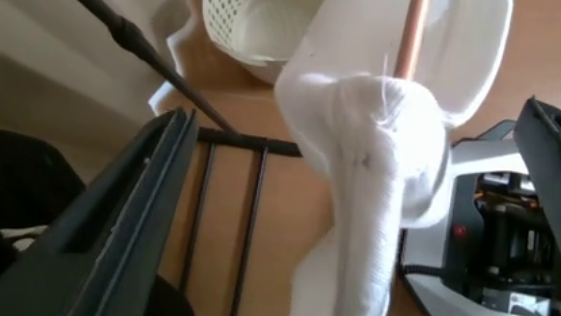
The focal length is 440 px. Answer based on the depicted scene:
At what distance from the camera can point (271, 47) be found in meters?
1.354

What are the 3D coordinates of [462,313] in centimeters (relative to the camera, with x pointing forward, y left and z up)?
(98.1, -41.9, -35.8)

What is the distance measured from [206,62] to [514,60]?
0.970m

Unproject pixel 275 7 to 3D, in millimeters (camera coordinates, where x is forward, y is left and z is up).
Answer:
(1372, 15, 477)

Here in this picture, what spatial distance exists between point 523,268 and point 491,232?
0.344 feet

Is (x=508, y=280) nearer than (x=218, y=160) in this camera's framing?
Yes

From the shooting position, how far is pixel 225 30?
127.0 cm

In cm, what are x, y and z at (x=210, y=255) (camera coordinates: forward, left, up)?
(132.3, 20.1, -28.5)

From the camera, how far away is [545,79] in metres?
1.257

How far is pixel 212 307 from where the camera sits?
1305mm

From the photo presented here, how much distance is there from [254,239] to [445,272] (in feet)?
1.791

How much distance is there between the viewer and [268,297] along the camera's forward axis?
4.195 feet

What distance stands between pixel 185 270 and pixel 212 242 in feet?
0.359

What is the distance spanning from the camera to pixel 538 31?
1.283 meters

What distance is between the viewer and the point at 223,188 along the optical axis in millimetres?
1349

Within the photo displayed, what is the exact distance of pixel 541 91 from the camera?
1249mm

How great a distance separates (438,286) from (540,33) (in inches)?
34.09

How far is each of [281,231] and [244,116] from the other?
376mm

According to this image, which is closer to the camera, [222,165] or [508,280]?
[508,280]

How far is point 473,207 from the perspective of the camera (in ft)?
3.434
